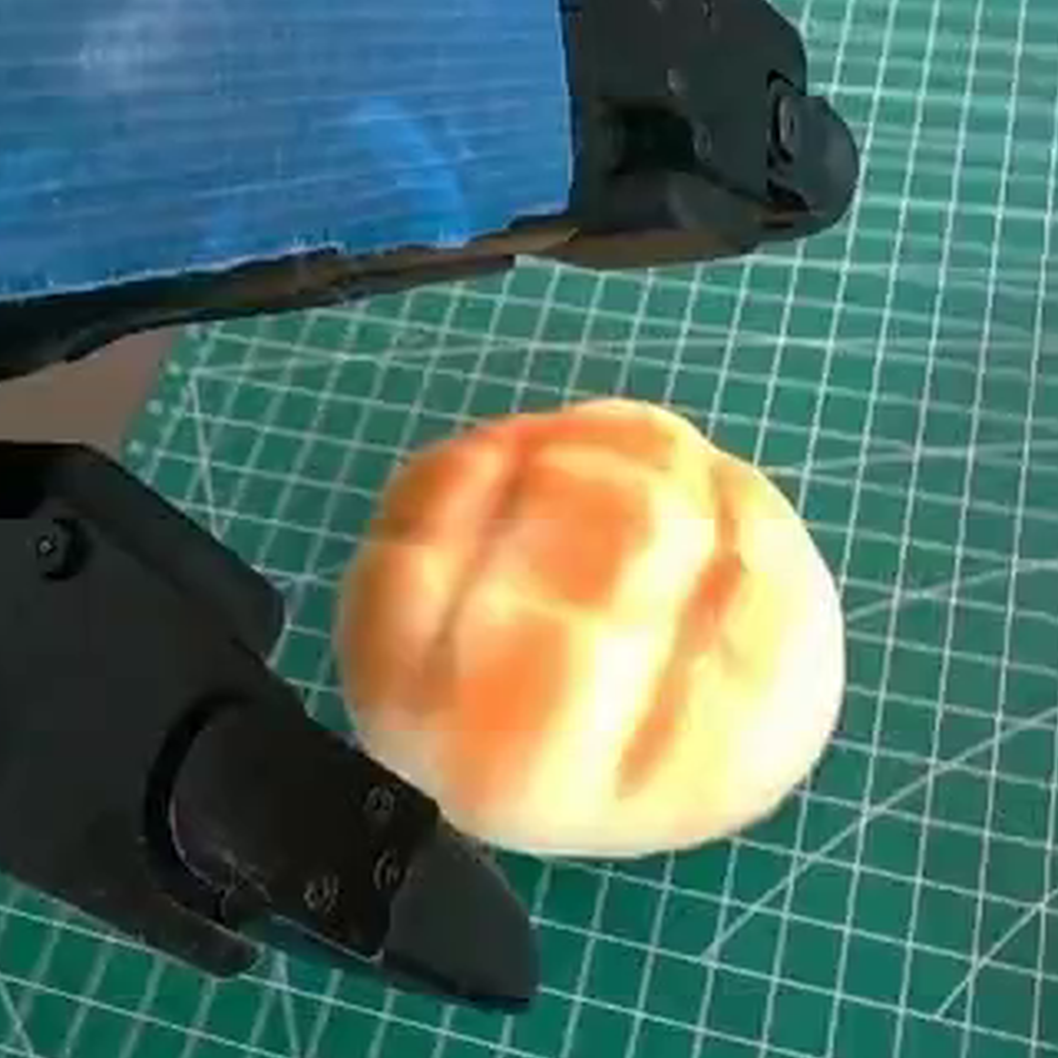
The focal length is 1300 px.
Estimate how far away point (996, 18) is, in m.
0.290
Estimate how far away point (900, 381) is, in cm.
24.7
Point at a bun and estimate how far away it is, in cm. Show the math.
Pixel: (590, 626)
Opposite edges: (550, 410), (628, 857)
Apparent size = √((628 - 550)² + (857 - 410)²) = 454 px
Physical size ≈ 6.7 cm
Depth = focal length · physical size / apparent size = 1300 · 6.7 / 454 = 19.2 cm
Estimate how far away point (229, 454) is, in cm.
25.5
